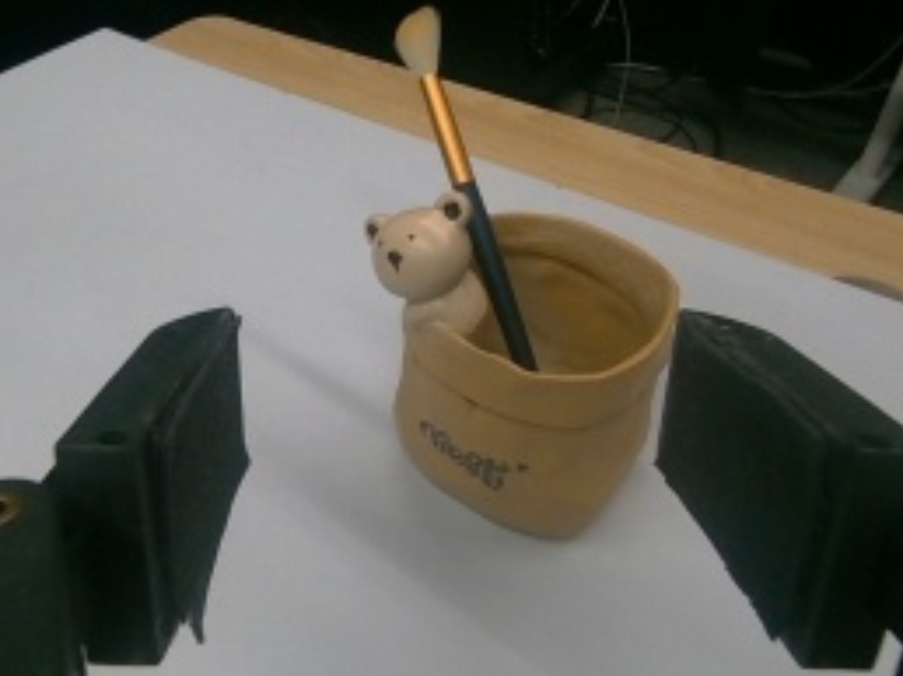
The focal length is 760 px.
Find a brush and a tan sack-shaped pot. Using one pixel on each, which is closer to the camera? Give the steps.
Brush: at (418, 40), depth ~ 23.2 cm
Tan sack-shaped pot: at (526, 439), depth ~ 21.0 cm
Comparison: 21.0 < 23.2
Closer: tan sack-shaped pot
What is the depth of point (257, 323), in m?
0.332
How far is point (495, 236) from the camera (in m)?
0.236
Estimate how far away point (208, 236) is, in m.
0.382
